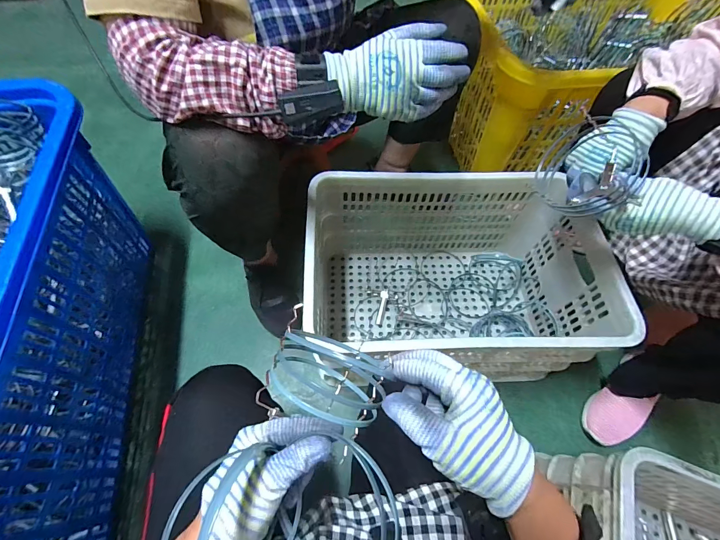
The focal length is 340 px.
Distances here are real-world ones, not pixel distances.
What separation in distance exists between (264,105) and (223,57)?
0.058 metres

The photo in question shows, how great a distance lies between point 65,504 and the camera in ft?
1.636

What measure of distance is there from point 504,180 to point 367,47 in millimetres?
406

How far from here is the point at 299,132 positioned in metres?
0.640

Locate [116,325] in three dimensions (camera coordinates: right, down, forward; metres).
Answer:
(-0.486, 0.110, 0.678)

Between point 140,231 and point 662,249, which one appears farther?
point 140,231

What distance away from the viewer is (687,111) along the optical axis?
0.515m

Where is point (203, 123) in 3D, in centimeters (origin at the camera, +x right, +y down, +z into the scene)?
(-18.4, -17.2, 39.8)

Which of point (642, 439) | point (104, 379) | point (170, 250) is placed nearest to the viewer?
point (104, 379)

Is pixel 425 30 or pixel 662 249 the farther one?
pixel 662 249

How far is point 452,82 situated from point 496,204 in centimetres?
39.8

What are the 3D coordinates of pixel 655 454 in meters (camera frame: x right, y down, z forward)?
(0.378, 0.236, 0.434)

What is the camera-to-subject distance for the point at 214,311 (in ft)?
2.651

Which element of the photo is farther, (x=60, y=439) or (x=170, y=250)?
(x=170, y=250)

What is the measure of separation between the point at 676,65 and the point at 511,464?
0.618 metres

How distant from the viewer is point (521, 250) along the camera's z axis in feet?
2.746

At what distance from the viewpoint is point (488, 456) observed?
24.5 centimetres

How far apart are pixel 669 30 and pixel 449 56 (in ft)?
3.216

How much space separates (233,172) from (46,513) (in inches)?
20.81

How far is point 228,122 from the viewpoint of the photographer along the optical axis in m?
0.393

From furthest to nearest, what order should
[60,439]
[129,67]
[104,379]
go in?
1. [104,379]
2. [60,439]
3. [129,67]

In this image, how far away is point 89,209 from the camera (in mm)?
610

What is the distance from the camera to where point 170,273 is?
0.839m
